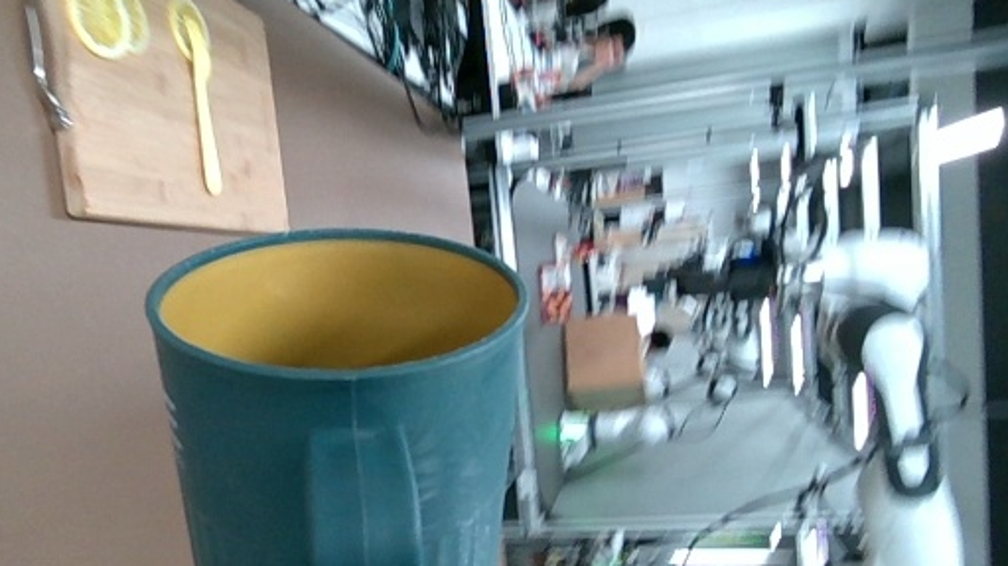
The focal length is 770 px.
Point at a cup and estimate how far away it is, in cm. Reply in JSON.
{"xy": [302, 428], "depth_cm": 13.2}
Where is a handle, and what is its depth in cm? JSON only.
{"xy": [363, 495], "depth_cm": 12.0}
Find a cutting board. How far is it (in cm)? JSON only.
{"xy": [131, 166], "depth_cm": 60.9}
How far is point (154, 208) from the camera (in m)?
0.633
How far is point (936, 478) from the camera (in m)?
0.911
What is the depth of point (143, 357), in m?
0.629
